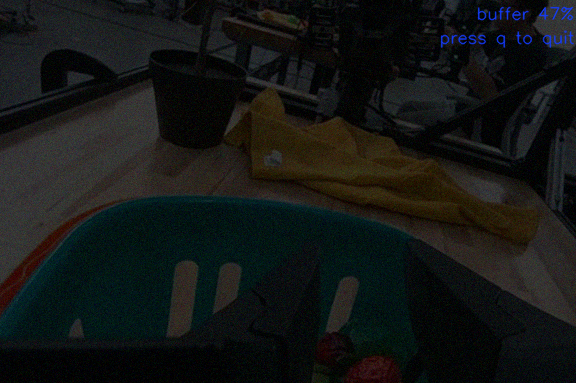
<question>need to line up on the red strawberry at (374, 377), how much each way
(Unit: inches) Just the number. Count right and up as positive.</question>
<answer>+0.4, -4.1</answer>
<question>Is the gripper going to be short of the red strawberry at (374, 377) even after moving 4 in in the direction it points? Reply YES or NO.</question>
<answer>NO</answer>
